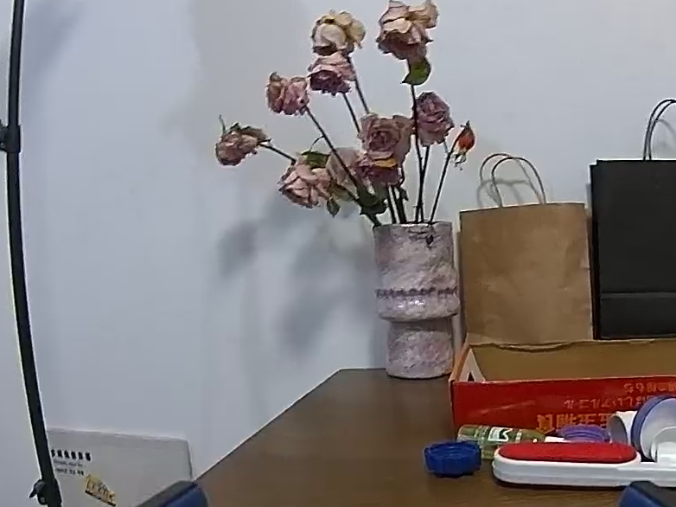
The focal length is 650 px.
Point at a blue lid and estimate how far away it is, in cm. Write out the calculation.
Position in the image: (445, 459)
Opposite edges: (424, 459), (481, 459)
Size in the image = 481 - 424 = 57 px
Actual size ≈ 5.3 cm
Distance = focal length · actual size / size in the image = 650 · 5.3 / 57 = 60.4 cm
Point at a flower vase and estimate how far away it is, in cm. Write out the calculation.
Position in the image: (417, 279)
Opposite edges: (378, 304), (458, 296)
Size in the image = √((458 - 378)² + (304 - 296)²) = 80 px
Actual size ≈ 12.6 cm
Distance = focal length · actual size / size in the image = 650 · 12.6 / 80 = 102.4 cm
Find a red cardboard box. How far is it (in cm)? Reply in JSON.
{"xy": [503, 385], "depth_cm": 67.5}
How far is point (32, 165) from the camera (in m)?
1.229
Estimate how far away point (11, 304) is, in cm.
129.2
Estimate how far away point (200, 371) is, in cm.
121.8
